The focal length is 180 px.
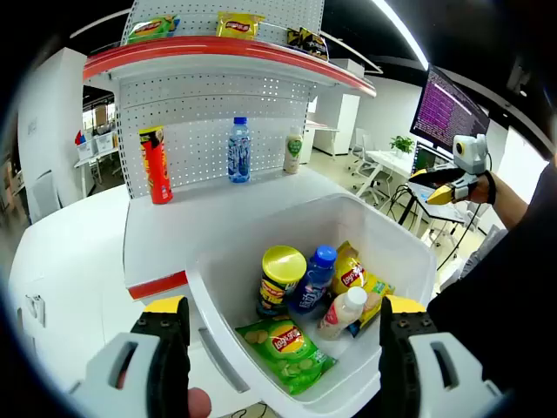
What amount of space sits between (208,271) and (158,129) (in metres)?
0.354

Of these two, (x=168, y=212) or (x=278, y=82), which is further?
(x=278, y=82)

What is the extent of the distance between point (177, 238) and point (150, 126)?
1.133 ft

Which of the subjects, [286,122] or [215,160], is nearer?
[215,160]

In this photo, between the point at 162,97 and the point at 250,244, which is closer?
the point at 250,244

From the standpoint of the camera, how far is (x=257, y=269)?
344 millimetres

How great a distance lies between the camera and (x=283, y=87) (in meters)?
0.559

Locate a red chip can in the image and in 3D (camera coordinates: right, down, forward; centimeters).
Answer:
(156,164), at (-31.9, -11.8, 36.5)

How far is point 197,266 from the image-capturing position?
226 millimetres

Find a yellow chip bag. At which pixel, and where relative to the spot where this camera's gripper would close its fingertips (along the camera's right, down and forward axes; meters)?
(355,275), offset (0.166, 0.097, 0.257)

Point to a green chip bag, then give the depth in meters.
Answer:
(285, 344), 0.281 meters

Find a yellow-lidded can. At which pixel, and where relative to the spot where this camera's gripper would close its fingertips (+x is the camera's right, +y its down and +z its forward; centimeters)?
(283, 274), offset (0.1, 4.3, 13.7)

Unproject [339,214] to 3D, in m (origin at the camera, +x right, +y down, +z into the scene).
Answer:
(0.145, 0.008, 0.462)

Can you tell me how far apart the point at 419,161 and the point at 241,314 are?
39.45 inches

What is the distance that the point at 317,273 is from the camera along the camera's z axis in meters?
0.312

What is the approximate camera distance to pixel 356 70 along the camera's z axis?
3230 millimetres

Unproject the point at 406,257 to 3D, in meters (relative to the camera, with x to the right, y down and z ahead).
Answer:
(0.285, 0.107, 0.348)

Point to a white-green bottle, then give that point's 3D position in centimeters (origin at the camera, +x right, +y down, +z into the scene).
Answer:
(293, 150), at (3.4, -22.0, 63.3)

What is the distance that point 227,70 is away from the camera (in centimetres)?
38.7

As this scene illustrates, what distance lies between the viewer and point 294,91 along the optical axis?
593mm

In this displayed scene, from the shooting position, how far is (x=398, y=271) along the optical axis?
367mm

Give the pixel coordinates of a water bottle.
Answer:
[238,150]

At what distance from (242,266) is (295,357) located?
202 mm
